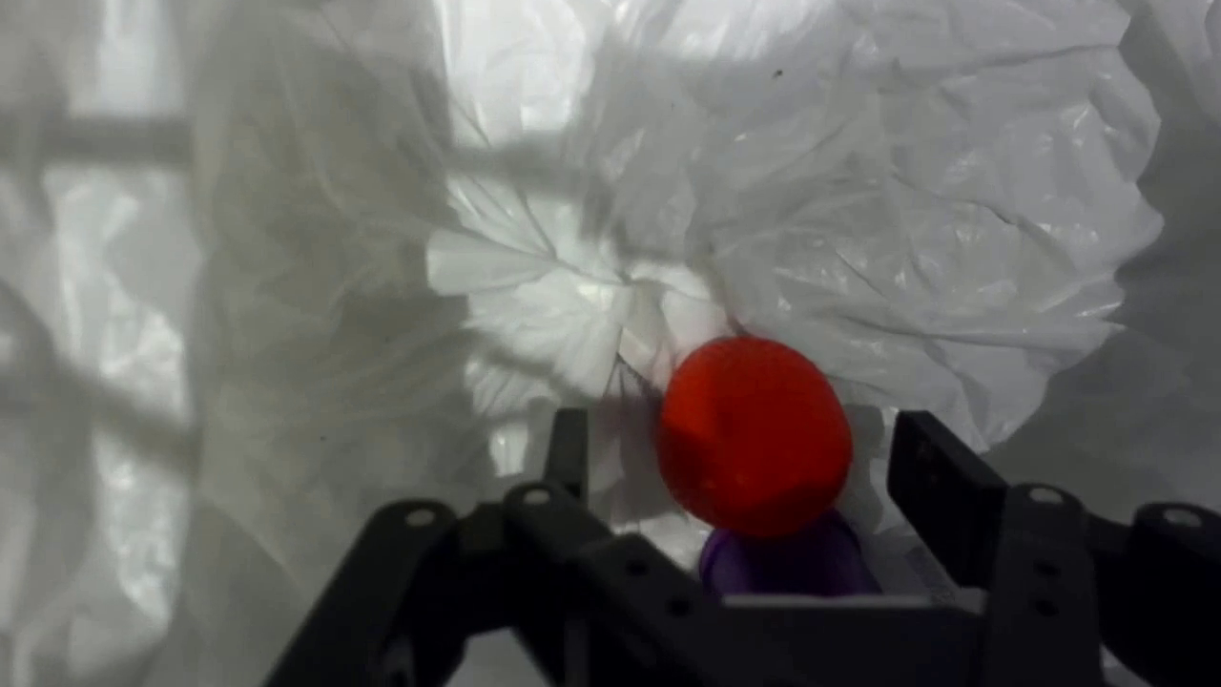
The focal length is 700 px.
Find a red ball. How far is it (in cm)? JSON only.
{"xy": [752, 435], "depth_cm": 14.9}
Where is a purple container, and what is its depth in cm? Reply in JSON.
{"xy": [807, 564], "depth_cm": 16.3}
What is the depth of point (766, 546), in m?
0.17
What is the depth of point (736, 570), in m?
0.17
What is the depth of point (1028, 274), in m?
0.17
